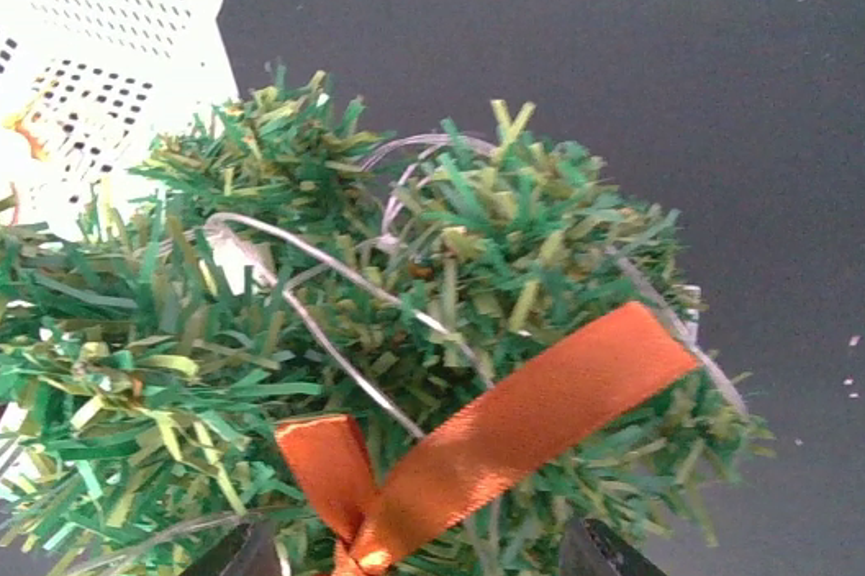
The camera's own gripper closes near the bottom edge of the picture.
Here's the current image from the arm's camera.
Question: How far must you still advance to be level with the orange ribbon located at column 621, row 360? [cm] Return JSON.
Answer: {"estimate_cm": 0.7}

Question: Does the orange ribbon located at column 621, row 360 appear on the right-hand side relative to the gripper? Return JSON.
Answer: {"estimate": true}

